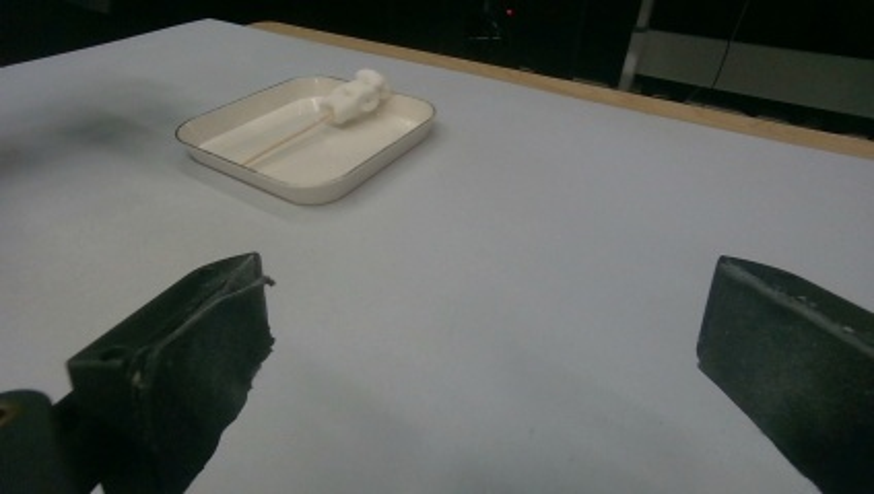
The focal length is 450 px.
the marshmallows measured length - 0.059 m
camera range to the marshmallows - 0.360 m
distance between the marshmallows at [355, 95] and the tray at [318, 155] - 0.069 m
